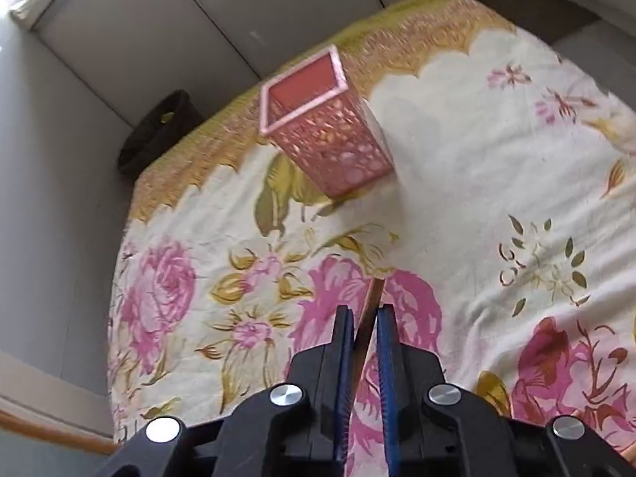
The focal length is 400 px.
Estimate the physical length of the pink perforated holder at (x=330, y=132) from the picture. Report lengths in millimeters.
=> Approximately 128 mm.
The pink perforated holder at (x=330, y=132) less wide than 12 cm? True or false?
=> true
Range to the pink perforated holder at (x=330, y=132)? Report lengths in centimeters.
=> The camera is 31.2 cm from the pink perforated holder at (x=330, y=132).
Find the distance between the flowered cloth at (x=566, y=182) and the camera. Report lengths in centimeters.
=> 26.2 cm or so.
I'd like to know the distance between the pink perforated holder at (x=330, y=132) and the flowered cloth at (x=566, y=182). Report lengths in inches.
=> About 7.4 in, straight-line.
